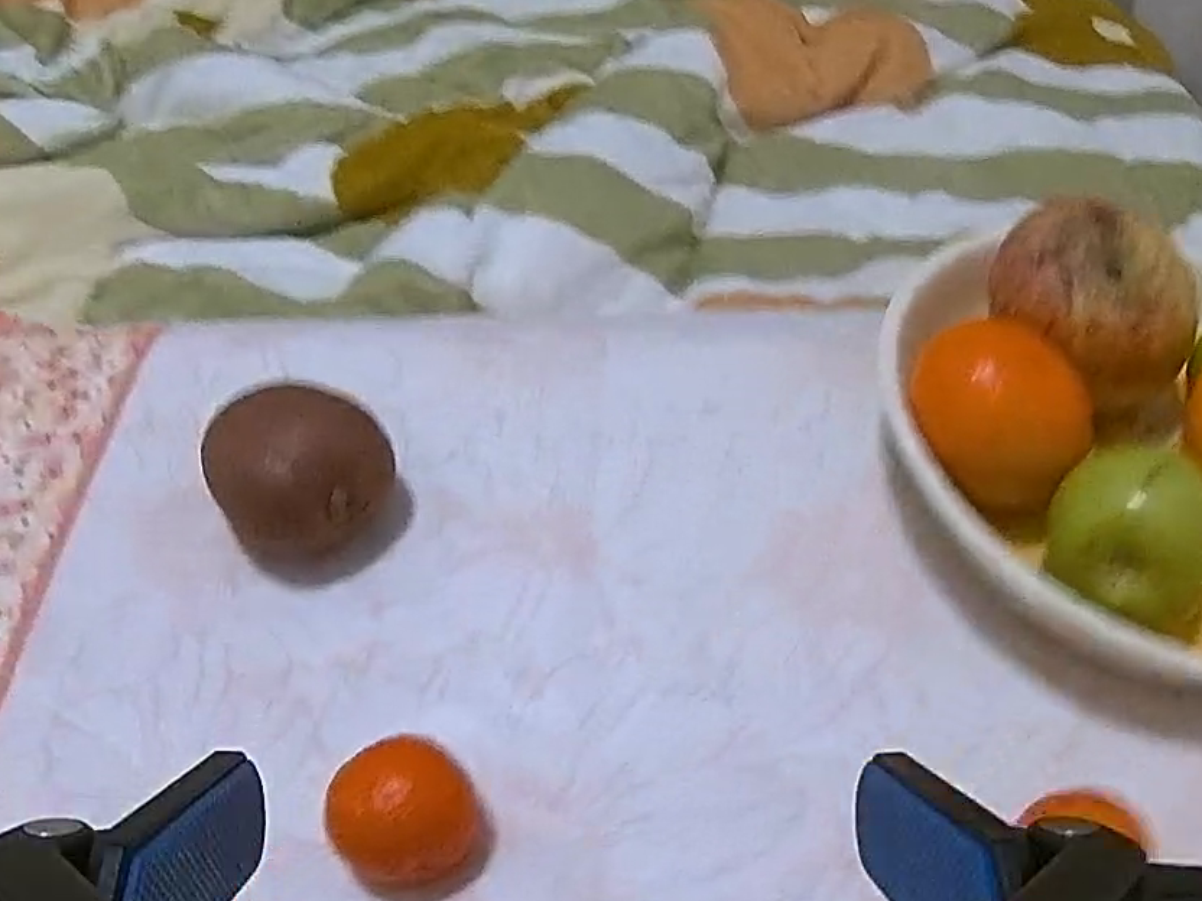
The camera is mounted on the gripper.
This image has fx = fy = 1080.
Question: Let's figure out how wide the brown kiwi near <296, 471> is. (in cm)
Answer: It's about 5.2 cm across.

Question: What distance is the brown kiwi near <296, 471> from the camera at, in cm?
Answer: Maybe 29.2 cm.

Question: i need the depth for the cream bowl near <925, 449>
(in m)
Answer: Depth: 0.287 m.

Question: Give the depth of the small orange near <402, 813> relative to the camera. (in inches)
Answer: That's 9.1 in.

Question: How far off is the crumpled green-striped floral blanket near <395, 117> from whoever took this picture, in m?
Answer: About 0.826 m from the camera.

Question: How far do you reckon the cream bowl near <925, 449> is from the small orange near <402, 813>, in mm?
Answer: About 170 mm.

